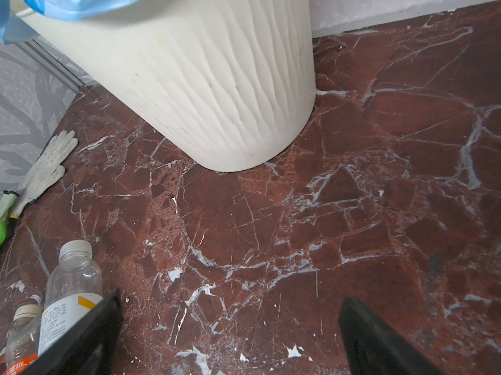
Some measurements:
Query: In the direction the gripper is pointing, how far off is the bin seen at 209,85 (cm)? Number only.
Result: 14.6
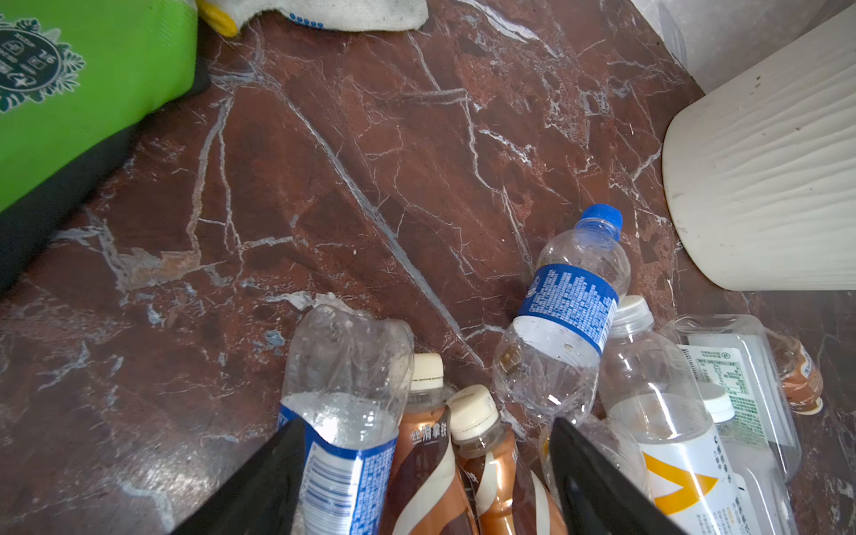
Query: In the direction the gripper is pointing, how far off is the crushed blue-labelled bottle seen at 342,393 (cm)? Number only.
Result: 2.7
